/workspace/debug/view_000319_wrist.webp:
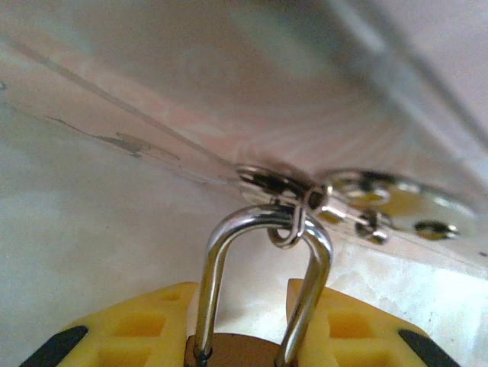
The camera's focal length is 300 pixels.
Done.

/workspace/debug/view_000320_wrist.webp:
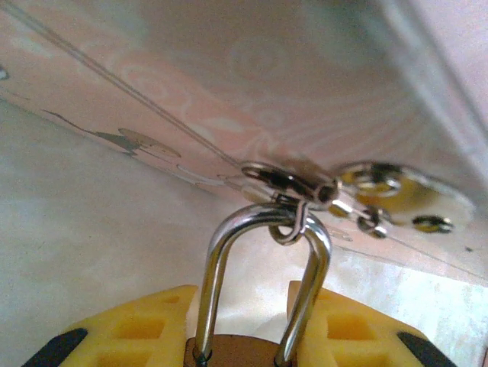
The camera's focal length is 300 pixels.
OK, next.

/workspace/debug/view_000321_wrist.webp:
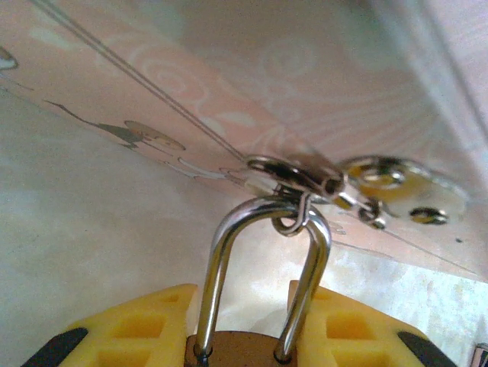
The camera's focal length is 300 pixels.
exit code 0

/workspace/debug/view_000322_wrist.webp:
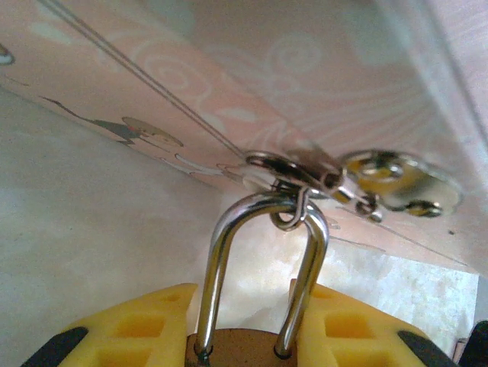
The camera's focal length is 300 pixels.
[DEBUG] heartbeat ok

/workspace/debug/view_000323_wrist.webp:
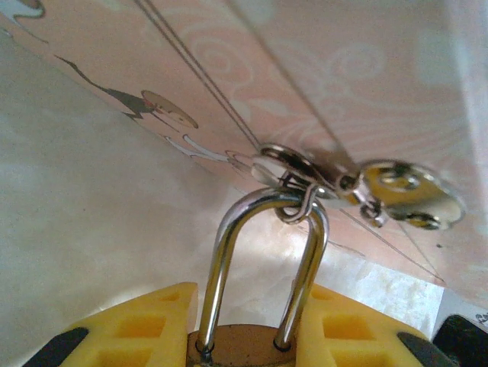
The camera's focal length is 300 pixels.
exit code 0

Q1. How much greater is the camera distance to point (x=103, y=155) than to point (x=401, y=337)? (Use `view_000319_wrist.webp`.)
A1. 26mm

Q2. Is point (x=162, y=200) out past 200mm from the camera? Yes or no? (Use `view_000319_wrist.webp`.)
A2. No

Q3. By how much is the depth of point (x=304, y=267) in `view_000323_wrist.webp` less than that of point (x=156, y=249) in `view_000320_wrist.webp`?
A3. 28mm

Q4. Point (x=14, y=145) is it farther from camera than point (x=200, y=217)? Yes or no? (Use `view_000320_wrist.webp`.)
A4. No

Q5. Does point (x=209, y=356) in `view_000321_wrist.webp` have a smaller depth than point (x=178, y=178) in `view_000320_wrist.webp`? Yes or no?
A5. Yes

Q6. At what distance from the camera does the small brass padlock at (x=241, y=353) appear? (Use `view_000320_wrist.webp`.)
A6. 76mm

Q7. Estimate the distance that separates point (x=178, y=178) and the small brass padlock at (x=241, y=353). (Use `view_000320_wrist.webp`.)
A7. 57mm

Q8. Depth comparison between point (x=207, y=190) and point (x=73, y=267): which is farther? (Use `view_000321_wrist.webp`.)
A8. Point (x=207, y=190)

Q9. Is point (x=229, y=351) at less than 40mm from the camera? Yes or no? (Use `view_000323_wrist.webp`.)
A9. No

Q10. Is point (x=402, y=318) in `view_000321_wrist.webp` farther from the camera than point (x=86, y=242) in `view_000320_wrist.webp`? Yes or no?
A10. Yes

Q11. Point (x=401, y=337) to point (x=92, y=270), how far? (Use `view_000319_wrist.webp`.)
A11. 80mm

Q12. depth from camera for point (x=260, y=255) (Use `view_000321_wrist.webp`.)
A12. 127mm

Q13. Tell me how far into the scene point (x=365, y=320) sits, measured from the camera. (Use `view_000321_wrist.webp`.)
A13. 68mm

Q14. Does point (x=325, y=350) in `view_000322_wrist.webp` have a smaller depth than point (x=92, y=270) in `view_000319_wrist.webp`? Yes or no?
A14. Yes

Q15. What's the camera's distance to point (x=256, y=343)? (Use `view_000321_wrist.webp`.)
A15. 79mm

